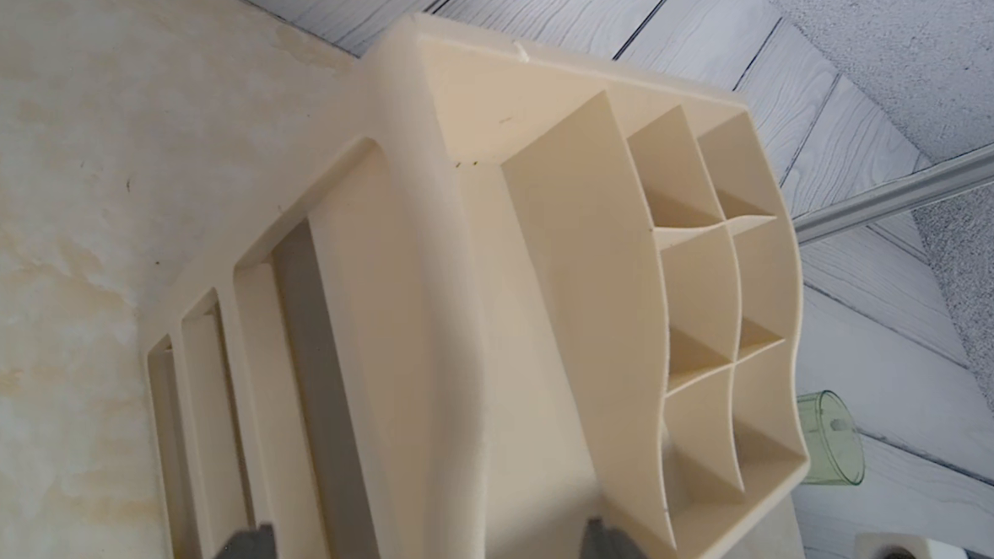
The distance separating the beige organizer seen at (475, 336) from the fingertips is 39 mm.
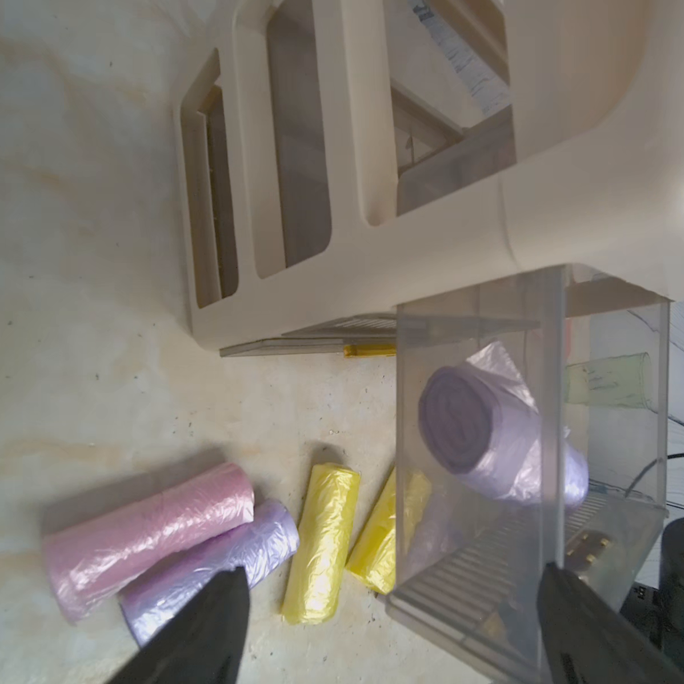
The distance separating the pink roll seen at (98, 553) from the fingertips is 167 mm.
